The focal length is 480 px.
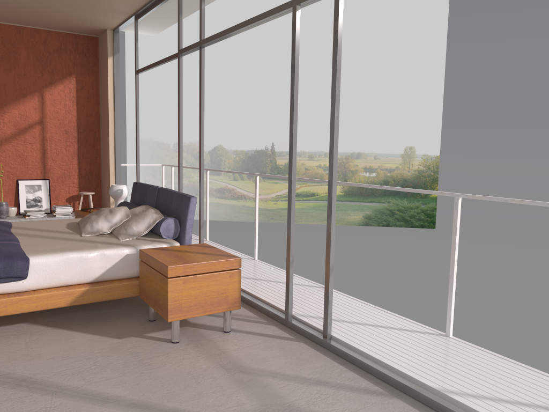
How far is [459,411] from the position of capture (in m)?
2.40

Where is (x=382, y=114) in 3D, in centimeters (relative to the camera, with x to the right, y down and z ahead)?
(531, -449, 2336)

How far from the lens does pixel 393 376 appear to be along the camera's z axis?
2.76m

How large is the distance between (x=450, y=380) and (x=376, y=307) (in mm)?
1255

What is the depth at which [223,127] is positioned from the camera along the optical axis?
24.3 m

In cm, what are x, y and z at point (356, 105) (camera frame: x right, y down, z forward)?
(403, -493, 2346)

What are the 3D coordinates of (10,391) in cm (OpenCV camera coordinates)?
(-145, 102, 262)

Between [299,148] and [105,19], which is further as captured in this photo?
[299,148]

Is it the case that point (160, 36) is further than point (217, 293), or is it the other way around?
point (160, 36)

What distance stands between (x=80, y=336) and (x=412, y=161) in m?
21.9

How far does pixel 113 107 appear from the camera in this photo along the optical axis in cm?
751

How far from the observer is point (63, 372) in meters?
2.85

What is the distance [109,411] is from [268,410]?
0.82 meters

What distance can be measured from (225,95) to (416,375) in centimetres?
2262

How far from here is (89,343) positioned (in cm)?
328

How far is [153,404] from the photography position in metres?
2.52

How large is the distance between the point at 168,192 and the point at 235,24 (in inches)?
834

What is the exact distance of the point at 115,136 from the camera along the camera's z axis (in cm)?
756

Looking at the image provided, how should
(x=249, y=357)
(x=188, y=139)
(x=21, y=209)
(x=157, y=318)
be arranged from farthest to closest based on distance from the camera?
1. (x=188, y=139)
2. (x=21, y=209)
3. (x=157, y=318)
4. (x=249, y=357)

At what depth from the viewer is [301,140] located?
2396cm

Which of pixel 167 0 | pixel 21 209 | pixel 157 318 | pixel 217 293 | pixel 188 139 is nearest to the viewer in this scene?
pixel 217 293

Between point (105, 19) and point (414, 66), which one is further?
point (414, 66)

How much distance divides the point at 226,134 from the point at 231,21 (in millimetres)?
5563
